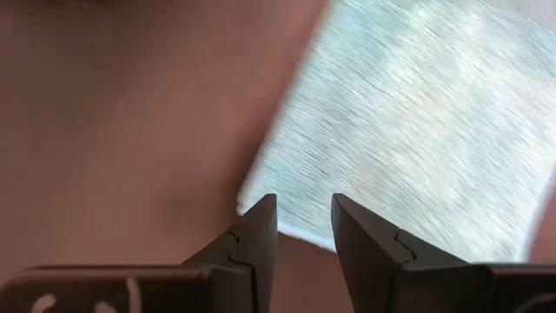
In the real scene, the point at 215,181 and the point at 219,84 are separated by 50 mm, point to point.
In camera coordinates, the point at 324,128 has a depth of 148 mm.
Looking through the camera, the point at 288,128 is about 147 mm away.
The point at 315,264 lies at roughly 150 mm from the camera.
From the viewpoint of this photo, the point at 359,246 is 78 mm away.
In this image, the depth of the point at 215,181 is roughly 145 mm.
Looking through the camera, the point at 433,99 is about 150 mm away.
